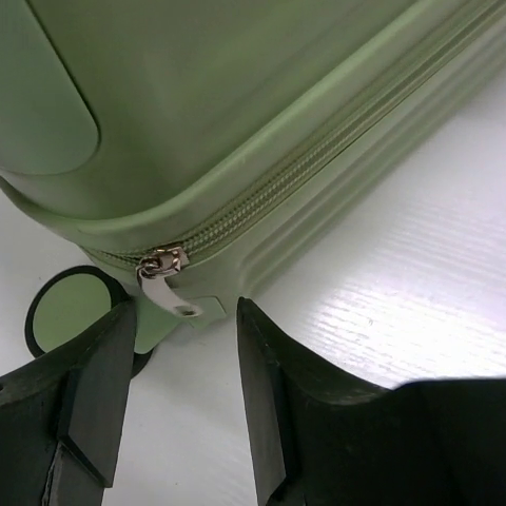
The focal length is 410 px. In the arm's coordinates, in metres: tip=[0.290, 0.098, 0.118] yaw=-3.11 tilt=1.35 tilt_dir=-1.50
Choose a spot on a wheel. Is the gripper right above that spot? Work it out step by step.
Wheel: at (66, 310)
Spot straight below the gripper: (225, 358)
Gap right in the image ≈ -0.087 m
Gap up in the image ≈ 0.027 m
Image right, in the arm's axes = (cos(yaw), sin(yaw)) = (cos(-3.11), sin(-3.11)) = (-1.000, -0.032)
Image up, in the arm's axes = (-sin(yaw), cos(yaw)) = (0.032, -1.000)
Move = gap right × image right + gap up × image up = -0.087 × (-1.000, -0.032) + 0.027 × (0.032, -1.000) = (0.088, -0.024) m
New position = tip + move = (0.290, 0.098) + (0.088, -0.024) = (0.378, 0.074) m
Length of the move = √(0.088² + (-0.024)²) = 0.091 m
Lined up (within 0.02 m)? 0.091 ≥ 0.02, so no
